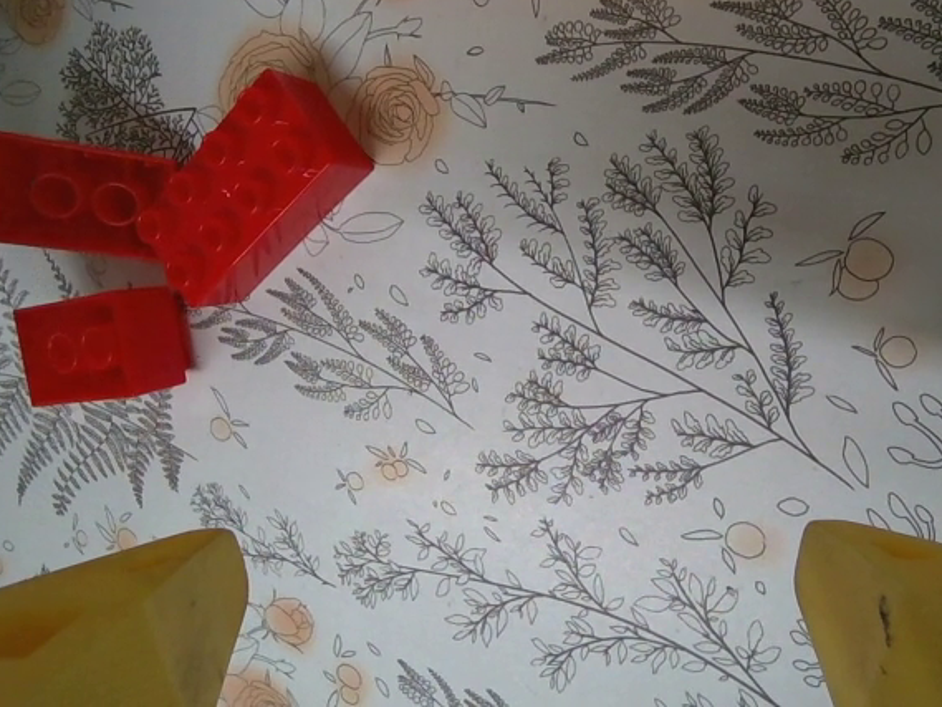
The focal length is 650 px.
Were the small red lego at 120,343 exchanged with an item placed at the very middle of the picture, in which direction, right or left, would the small red lego at 120,343 be carried? Answer: right
If arms enter from the left and right edges of the photo and the nearer arm always does the grasp, should the left arm take the small red lego at 120,343? Answer: yes
Which of the small red lego at 120,343 or the long red lego at 62,194 survives longer if the picture is cropped upward from its bottom? Answer: the long red lego
